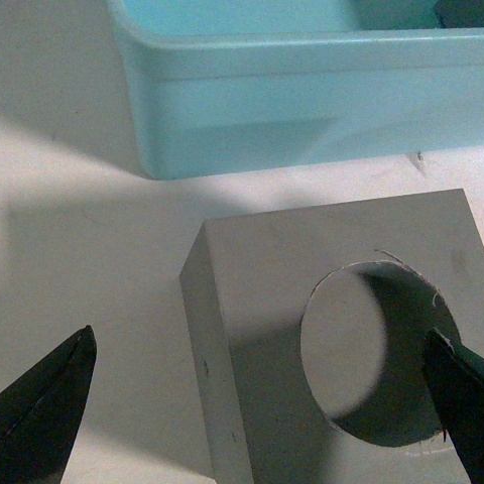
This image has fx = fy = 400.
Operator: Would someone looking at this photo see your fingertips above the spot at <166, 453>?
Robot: Yes.
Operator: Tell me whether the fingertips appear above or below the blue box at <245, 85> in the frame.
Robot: In the frame, the fingertips are below the blue box at <245, 85>.
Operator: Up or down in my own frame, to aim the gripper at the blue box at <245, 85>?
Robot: The gripper should go up.
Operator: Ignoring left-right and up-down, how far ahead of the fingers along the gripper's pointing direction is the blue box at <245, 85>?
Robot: About 0.056 metres along the axis.
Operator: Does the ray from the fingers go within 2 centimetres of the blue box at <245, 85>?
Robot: no
